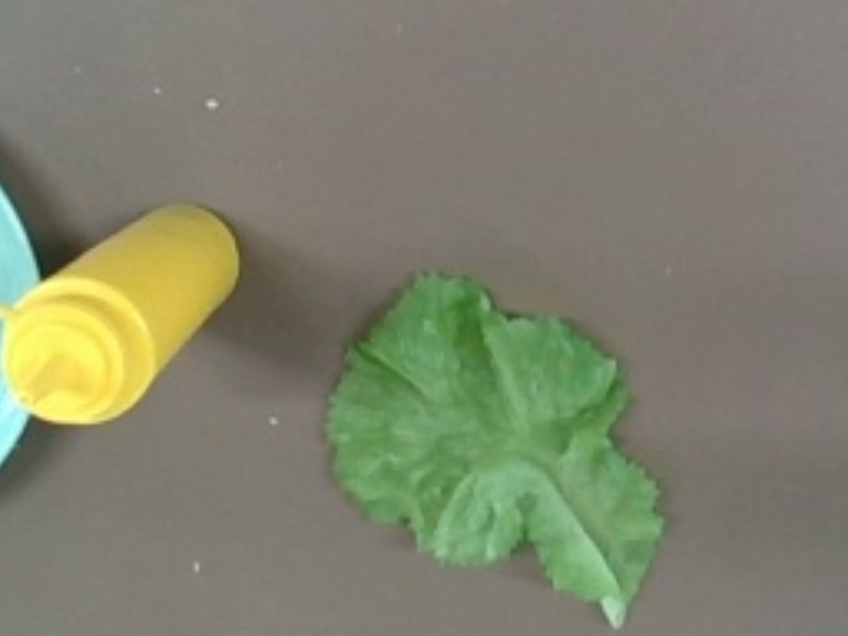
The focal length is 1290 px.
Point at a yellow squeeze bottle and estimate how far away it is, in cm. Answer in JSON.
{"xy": [94, 332], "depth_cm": 38.6}
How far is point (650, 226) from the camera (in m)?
0.528
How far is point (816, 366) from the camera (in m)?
0.538
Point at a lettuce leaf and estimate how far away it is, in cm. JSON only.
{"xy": [472, 415], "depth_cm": 53.6}
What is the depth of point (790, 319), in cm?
53.5
